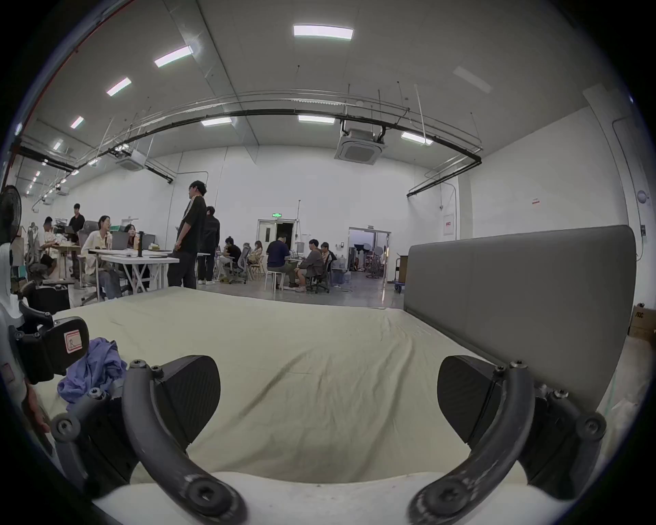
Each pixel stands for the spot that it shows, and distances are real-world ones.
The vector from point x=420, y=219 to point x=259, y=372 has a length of 8.38 m.
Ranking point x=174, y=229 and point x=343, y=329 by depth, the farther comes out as point x=174, y=229.
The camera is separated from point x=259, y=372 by 0.50 m.
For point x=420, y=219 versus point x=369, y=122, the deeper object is point x=420, y=219.
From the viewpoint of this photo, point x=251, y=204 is 6.94 m away.
